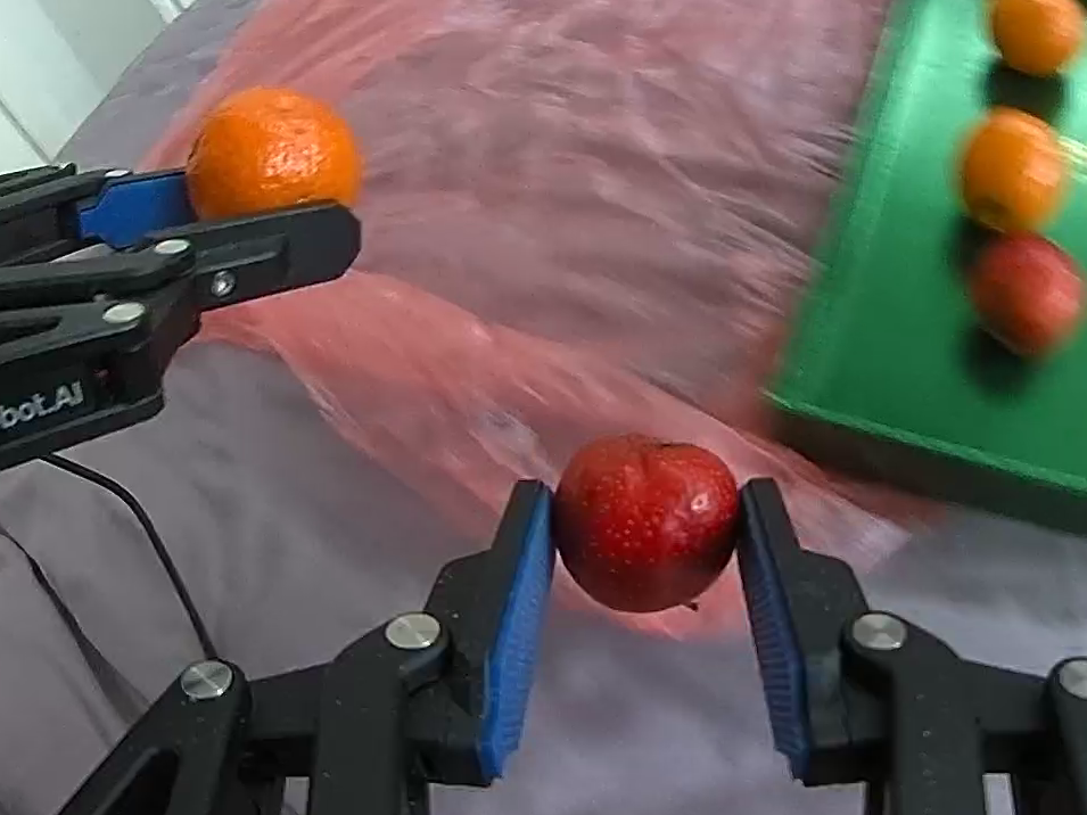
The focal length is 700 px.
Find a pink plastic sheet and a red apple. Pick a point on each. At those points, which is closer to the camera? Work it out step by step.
Pink plastic sheet: at (603, 157), depth ≈ 27.8 cm
Red apple: at (648, 517), depth ≈ 10.4 cm
Compare the depths: 10.4 < 27.8
Closer to the camera: red apple
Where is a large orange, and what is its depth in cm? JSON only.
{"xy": [268, 147], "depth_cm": 13.2}
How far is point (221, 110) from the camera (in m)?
0.135
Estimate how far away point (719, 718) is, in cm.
16.0
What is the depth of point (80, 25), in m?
1.025
